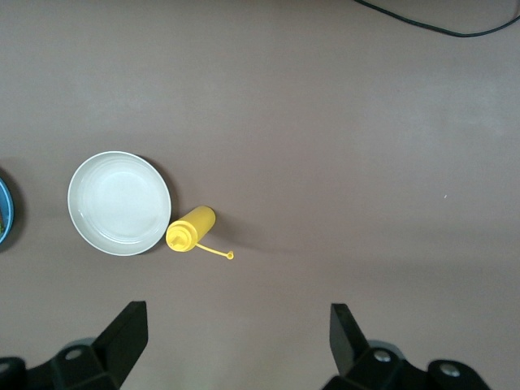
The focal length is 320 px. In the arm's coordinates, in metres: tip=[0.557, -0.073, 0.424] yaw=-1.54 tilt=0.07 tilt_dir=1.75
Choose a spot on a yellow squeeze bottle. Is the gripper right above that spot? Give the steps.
Yellow squeeze bottle: at (184, 233)
Where the gripper would land: (269, 199)
Offset right in the picture ≈ -0.117 m
Offset up in the picture ≈ -0.029 m
Picture right, in the arm's axes = (cos(yaw), sin(yaw)) = (cos(-1.54), sin(-1.54)) = (0.031, -1.000)
Picture up, in the arm's axes = (-sin(yaw), cos(yaw)) = (1.000, 0.031)
Move = offset right × picture right + offset up × picture up = -0.117 × (0.031, -1.000) + (-0.029) × (1.000, 0.031) = (-0.033, 0.116) m
Goal = tip + move = (0.557, -0.073) + (-0.033, 0.116) = (0.524, 0.043) m
Length of the move = √((-0.033)² + 0.116²) = 0.121 m
Lined up (within 0.02 m)? 0.121 ≥ 0.02, so no
